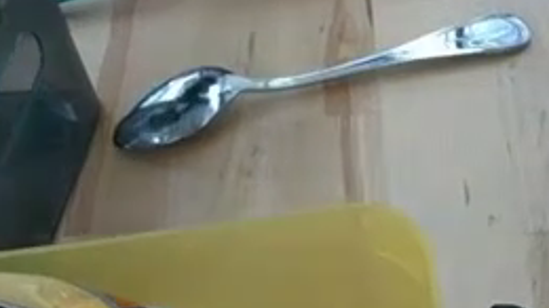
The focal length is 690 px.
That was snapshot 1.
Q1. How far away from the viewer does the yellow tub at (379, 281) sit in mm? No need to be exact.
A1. 192

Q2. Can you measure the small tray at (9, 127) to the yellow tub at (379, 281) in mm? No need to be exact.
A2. 147

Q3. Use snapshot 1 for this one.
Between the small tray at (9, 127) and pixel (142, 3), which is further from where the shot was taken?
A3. pixel (142, 3)

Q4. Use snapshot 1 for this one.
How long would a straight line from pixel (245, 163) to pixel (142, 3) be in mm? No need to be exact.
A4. 130

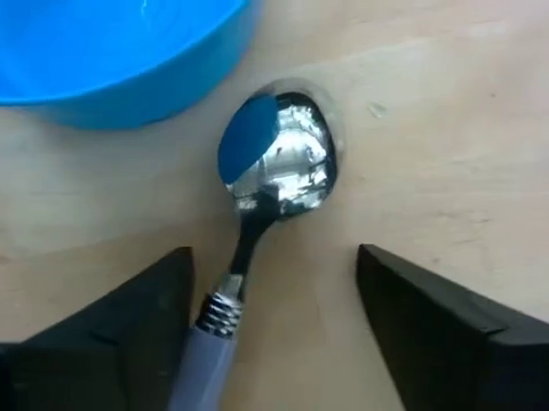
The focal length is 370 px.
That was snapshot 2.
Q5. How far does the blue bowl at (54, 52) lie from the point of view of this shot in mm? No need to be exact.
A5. 117

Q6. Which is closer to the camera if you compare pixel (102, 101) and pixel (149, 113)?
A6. pixel (102, 101)

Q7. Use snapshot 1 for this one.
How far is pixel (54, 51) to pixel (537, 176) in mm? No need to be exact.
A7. 193

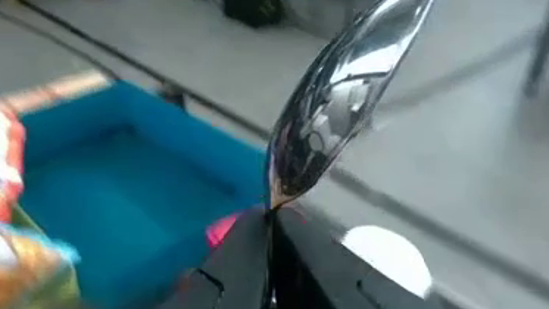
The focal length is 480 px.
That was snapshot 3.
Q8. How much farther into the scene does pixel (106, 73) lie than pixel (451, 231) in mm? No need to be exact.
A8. 935

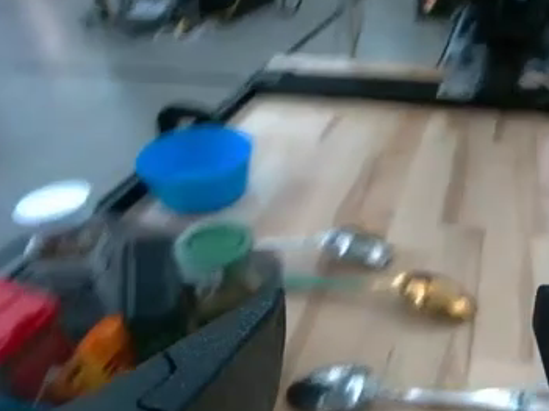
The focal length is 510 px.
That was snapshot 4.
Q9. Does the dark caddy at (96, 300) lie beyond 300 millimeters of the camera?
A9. yes

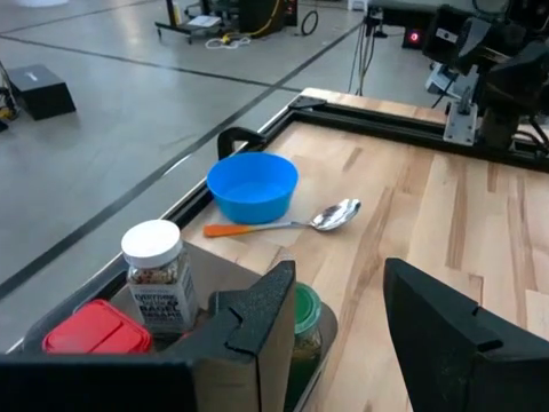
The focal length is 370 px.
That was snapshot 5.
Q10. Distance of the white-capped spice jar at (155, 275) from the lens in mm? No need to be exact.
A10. 302

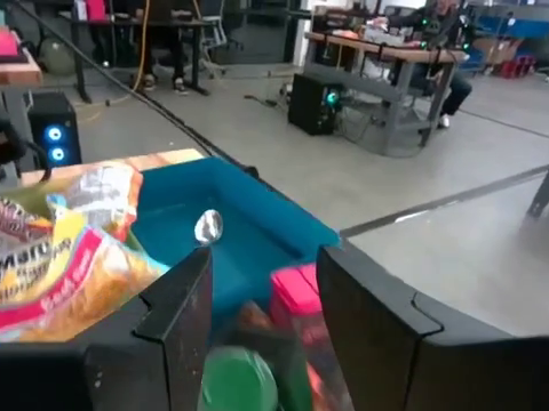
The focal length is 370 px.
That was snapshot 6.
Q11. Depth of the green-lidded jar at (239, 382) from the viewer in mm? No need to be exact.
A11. 193

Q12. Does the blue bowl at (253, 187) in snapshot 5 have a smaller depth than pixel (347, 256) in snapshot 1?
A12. no

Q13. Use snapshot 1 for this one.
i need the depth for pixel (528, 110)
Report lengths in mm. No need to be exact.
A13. 262

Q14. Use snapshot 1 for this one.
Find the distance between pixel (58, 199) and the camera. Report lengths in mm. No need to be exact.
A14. 277

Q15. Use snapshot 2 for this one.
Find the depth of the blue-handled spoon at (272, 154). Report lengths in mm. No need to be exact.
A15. 102

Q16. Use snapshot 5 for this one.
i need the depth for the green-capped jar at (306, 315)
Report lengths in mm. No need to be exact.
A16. 240

